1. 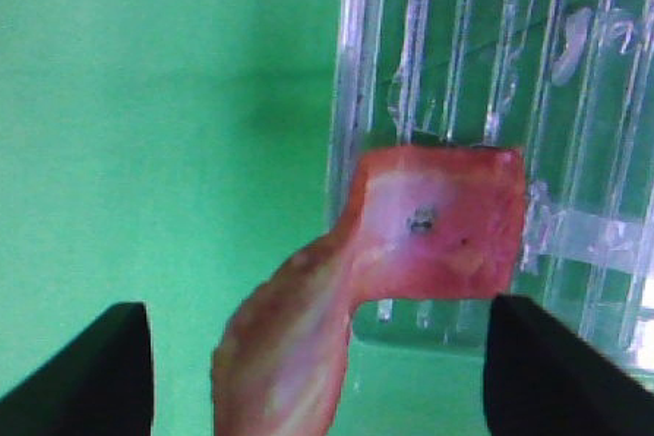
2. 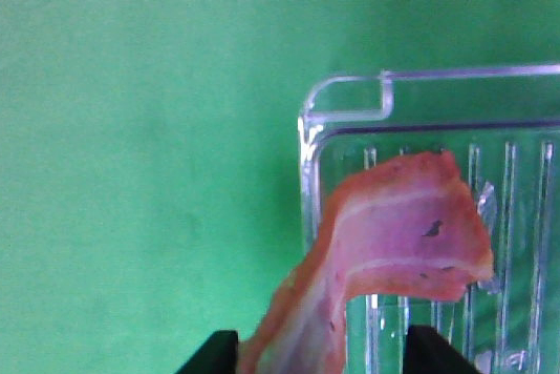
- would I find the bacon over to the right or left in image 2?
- Right.
